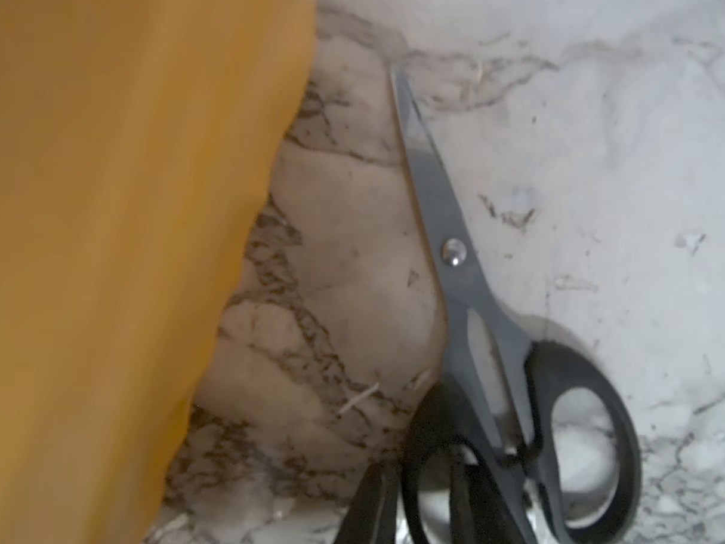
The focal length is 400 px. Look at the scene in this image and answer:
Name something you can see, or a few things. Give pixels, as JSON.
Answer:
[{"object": "storage box", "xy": [29, 201]}]

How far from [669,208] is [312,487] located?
107 mm

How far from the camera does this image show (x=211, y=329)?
95mm

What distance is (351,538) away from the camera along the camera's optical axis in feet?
0.235

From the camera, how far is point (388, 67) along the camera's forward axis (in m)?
0.086

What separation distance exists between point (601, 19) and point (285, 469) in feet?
0.399

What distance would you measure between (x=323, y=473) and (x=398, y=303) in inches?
1.64

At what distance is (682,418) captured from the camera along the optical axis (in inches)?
3.76

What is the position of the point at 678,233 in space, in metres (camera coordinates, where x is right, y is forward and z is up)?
(0.079, 0.089, 0.009)

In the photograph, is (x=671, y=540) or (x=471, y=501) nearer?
(x=471, y=501)

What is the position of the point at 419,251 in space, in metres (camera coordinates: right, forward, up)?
(0.014, 0.091, 0.005)

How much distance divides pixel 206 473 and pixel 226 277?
0.140 ft

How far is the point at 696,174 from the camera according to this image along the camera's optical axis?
8.7 centimetres

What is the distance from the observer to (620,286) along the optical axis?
0.091 meters

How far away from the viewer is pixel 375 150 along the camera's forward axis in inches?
3.47

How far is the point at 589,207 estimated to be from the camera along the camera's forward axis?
8.9 centimetres
